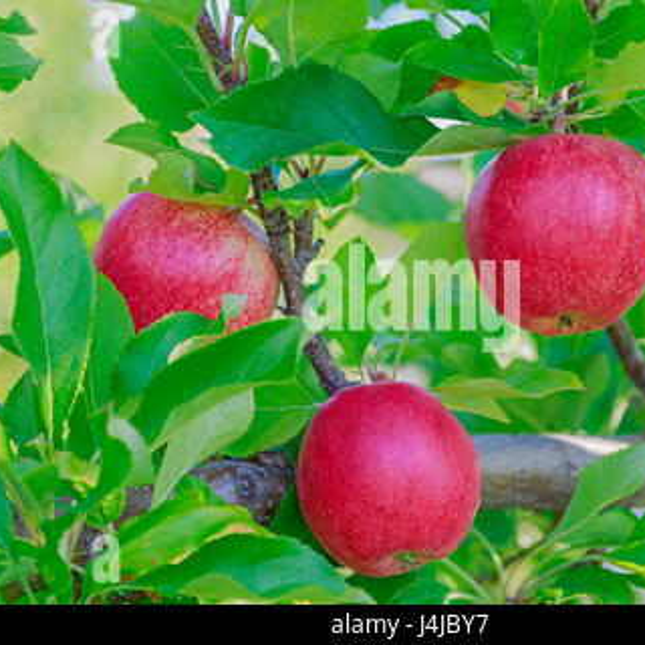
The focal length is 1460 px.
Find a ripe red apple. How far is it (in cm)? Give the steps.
Location: (567, 230)
Endpoints: (557, 136), (579, 331)
Span in pixels = √((579 - 557)² + (331 - 136)²) = 196 px
True span ≈ 7.4 cm
Depth = focal length × true span / span in pixels = 1460 × 7.4 / 196 = 55.1 cm
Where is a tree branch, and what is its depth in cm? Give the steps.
Location: (279, 228)
Endpoints: (206, 15), (335, 390)
Span in pixels = √((335 - 206)² + (390 - 15)²) = 397 px
True span ≈ 16.2 cm
Depth = focal length × true span / span in pixels = 1460 × 16.2 / 397 = 59.6 cm
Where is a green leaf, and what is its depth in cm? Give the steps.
Location: (47, 281)
Endpoints: (17, 146), (59, 426)
Span in pixels = √((59 - 17)² + (426 - 146)²) = 283 px
True span ≈ 9.5 cm
Depth = focal length × true span / span in pixels = 1460 × 9.5 / 283 = 49.0 cm
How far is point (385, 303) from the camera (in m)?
0.628
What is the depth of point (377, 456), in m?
0.561
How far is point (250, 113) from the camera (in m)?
0.535
